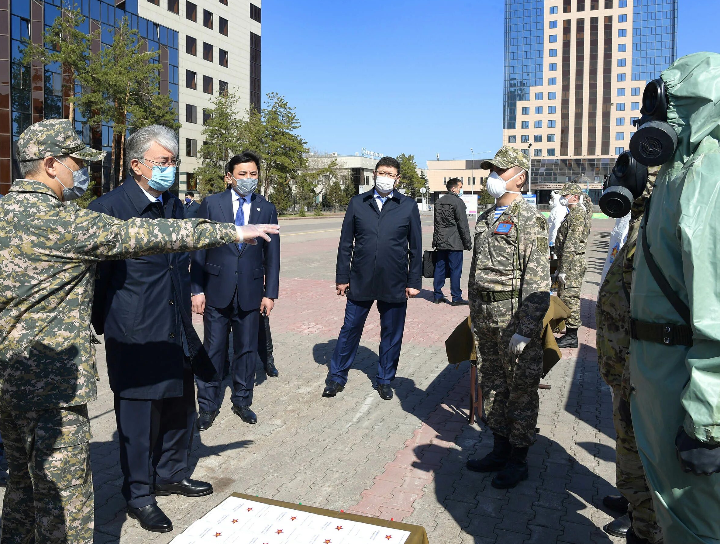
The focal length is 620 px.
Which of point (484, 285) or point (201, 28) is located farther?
point (201, 28)

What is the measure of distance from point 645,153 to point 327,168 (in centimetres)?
7105

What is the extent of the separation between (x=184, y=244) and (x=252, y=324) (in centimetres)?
281

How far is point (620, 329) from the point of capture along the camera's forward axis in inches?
132

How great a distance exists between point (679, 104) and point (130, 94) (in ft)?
131

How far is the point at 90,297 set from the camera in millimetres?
2841

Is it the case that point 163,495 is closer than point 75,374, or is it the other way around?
point 75,374

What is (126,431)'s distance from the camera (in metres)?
3.62

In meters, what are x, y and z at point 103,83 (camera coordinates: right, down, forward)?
(-14.71, -10.85, 35.59)

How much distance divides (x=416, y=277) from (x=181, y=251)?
138 inches

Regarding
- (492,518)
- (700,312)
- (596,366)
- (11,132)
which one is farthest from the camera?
(11,132)

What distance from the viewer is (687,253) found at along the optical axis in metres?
2.07

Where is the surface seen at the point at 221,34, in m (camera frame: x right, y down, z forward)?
(-13.32, -22.81, 59.53)

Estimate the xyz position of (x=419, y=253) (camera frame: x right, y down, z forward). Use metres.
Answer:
(0.59, -0.18, 6.14)

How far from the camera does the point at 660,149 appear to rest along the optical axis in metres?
2.33

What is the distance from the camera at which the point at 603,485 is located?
4177 mm

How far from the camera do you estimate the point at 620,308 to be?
3316 millimetres

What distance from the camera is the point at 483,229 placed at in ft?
14.4

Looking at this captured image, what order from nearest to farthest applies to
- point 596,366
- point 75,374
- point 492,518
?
1. point 75,374
2. point 492,518
3. point 596,366

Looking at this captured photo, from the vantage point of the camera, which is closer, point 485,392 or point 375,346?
point 485,392

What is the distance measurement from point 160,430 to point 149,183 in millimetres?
1556

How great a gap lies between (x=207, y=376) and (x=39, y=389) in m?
1.34

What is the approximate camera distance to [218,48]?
59066 millimetres
